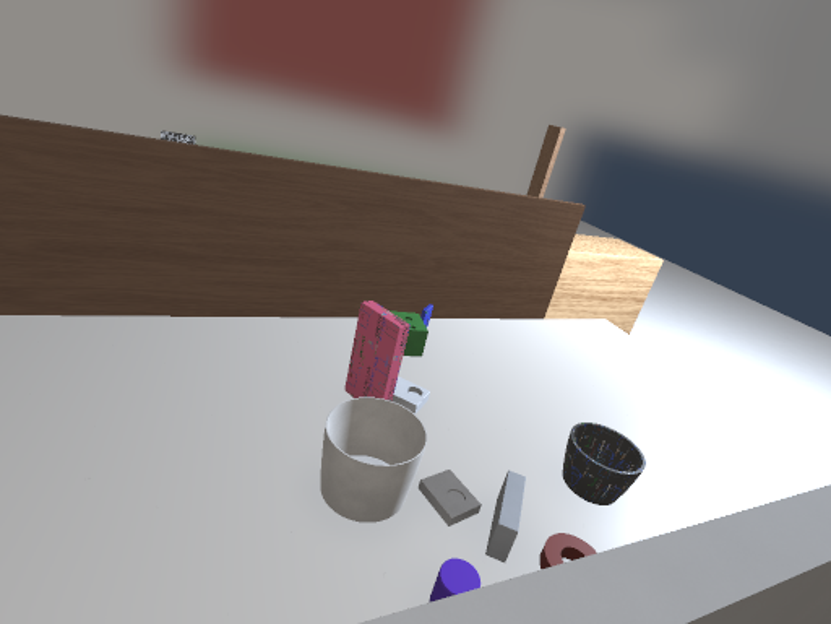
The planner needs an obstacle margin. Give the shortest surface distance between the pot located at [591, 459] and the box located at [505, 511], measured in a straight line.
0.092 metres
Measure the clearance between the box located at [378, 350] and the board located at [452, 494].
0.134 metres
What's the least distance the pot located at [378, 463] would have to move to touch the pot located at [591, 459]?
0.219 metres
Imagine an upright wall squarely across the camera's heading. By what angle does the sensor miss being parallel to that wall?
24°
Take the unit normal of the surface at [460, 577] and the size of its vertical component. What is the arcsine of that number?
90°
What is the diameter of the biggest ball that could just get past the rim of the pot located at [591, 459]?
0.094 metres
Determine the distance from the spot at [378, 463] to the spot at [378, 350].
0.156 metres
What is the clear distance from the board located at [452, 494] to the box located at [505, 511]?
0.018 metres
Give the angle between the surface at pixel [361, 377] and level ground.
90°
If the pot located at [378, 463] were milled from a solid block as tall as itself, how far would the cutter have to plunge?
0.089 metres
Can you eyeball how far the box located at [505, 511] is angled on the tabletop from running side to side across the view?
72°
